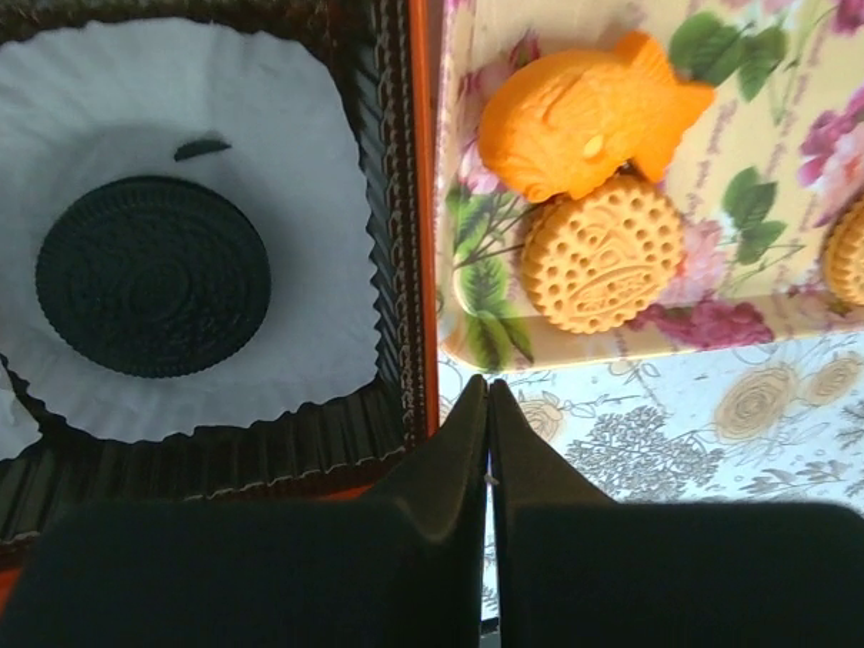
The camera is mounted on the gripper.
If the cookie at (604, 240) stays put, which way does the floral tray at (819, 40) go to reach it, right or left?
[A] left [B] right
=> A
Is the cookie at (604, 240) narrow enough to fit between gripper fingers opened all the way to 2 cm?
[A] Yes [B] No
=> B
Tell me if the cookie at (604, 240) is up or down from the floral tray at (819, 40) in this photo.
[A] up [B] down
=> B
